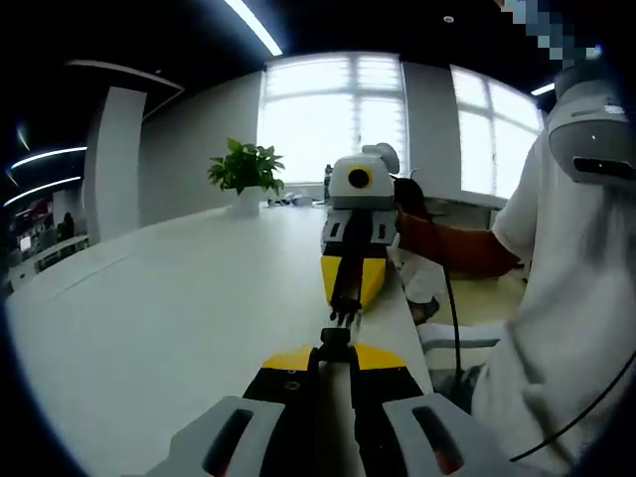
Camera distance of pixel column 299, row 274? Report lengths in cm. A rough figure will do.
26 cm.

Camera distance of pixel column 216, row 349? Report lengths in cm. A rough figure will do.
13 cm.

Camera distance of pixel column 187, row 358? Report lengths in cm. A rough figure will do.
11 cm.

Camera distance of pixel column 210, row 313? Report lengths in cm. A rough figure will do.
17 cm.

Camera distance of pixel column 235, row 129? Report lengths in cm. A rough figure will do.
211 cm.

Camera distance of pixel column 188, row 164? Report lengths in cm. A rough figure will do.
227 cm.

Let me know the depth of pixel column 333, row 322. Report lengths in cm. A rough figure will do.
17 cm.

